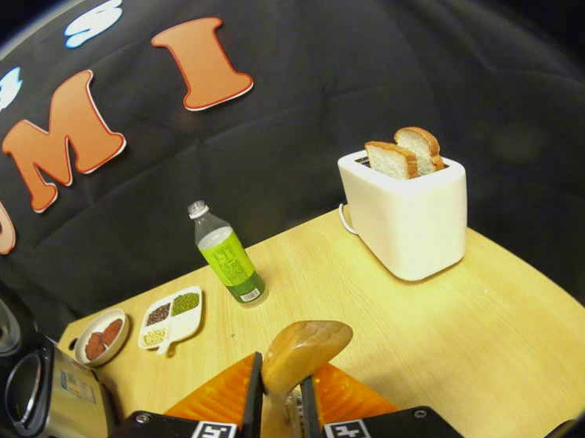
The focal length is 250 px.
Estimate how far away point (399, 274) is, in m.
0.32
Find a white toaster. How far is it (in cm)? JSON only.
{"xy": [408, 216], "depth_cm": 25.5}
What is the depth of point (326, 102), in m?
0.48
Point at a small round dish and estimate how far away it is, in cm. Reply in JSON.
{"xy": [102, 336], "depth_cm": 47.0}
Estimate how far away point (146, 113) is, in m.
0.42
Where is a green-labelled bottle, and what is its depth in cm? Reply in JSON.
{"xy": [229, 255], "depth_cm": 36.0}
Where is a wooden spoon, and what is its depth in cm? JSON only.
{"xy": [306, 350], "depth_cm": 10.7}
